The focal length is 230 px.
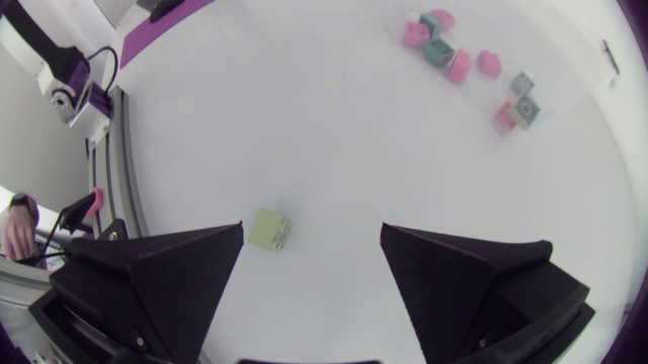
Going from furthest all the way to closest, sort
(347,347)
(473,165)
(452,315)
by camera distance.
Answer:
(473,165), (347,347), (452,315)

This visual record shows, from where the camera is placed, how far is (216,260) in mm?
76

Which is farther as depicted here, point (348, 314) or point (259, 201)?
point (259, 201)

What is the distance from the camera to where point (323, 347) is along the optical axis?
0.163 meters

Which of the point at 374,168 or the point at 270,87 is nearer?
the point at 374,168

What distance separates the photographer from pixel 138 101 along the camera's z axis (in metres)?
0.306

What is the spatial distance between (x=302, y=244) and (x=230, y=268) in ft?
0.384

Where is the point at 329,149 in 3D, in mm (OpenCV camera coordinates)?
(15, -21, 229)

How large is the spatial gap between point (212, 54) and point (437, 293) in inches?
15.68

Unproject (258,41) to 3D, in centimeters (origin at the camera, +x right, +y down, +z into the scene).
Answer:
(-8.6, -19.6, 30.5)

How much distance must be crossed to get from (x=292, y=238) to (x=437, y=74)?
26.3 centimetres

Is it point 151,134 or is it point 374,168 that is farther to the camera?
point 151,134

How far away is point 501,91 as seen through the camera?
20.1 cm

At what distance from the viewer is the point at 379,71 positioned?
0.845ft

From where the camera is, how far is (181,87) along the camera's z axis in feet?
0.967

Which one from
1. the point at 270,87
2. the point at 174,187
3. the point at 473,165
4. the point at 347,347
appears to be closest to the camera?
the point at 347,347

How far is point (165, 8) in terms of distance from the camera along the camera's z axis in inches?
16.31

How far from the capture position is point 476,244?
52 mm

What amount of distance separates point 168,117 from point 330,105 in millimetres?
229

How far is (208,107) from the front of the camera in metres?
0.270

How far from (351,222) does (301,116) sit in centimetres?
12.4

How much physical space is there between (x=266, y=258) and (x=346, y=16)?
357 mm

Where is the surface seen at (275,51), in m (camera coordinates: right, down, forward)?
(-0.055, -0.169, 0.292)
